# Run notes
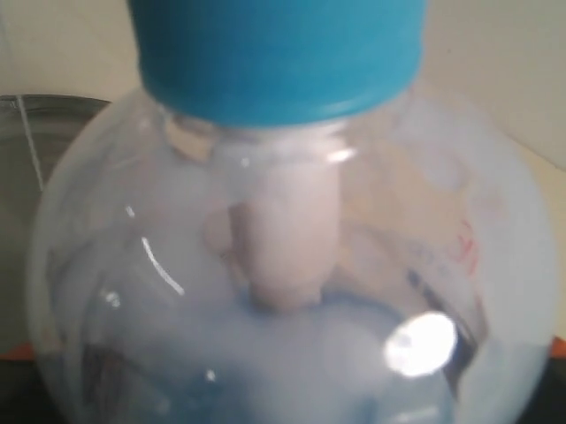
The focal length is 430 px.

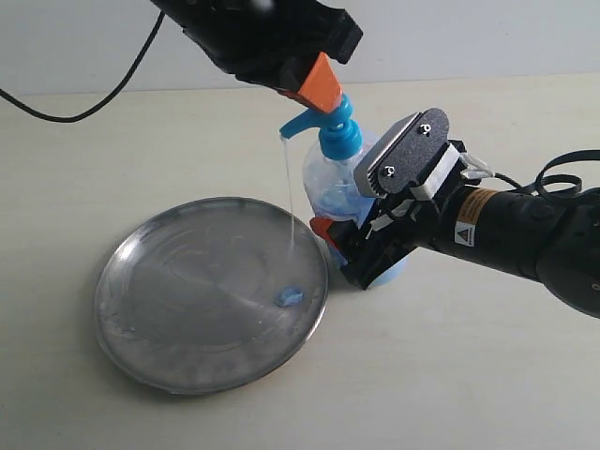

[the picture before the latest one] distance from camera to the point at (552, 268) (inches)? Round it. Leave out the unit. 13
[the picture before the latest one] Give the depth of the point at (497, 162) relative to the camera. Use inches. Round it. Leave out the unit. 16
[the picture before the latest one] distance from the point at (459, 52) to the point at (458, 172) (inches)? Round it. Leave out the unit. 6
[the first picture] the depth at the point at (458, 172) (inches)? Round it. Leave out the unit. 15
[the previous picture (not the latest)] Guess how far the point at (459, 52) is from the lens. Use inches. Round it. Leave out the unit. 18
